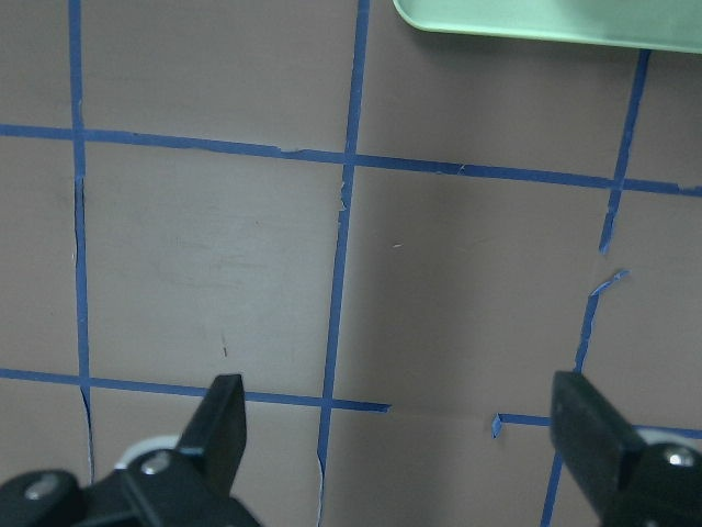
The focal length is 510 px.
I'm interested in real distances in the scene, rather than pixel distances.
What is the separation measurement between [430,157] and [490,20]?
0.121 m

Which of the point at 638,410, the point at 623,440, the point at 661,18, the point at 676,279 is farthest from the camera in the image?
the point at 638,410

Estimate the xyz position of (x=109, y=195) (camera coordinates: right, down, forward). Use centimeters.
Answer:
(-22.6, -5.9, 46.2)

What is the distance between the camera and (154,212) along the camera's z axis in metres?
0.464

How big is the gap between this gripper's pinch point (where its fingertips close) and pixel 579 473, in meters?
0.056

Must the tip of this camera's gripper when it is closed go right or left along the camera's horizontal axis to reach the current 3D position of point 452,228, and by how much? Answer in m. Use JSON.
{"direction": "right", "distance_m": 0.072}

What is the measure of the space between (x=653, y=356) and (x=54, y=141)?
588 millimetres

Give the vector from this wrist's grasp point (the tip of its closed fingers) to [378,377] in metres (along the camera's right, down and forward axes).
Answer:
(0.007, 0.074, 0.342)

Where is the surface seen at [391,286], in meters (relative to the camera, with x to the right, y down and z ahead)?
(0.029, 0.023, 0.480)

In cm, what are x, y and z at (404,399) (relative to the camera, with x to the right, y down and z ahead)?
(4.4, 13.6, 50.7)

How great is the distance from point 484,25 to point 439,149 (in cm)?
10.6

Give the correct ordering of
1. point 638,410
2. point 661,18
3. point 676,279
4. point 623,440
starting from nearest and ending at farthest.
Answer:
point 623,440 → point 661,18 → point 676,279 → point 638,410

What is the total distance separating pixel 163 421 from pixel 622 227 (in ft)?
1.566

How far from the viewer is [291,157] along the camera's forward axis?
0.452 m

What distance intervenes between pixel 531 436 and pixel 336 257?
0.267m

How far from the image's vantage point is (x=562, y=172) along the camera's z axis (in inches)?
17.85

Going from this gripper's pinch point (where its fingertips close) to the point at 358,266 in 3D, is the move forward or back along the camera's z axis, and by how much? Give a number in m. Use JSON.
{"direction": "forward", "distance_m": 0.316}

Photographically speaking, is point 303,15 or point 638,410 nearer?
point 303,15

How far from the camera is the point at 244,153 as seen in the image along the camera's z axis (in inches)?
17.78

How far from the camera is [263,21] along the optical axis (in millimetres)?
427

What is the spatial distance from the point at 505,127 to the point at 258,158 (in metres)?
0.217

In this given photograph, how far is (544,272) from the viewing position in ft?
1.558

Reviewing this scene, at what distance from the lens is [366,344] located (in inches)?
19.43

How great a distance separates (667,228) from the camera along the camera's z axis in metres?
0.464

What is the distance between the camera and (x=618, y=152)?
44.9cm

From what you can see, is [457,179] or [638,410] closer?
[457,179]
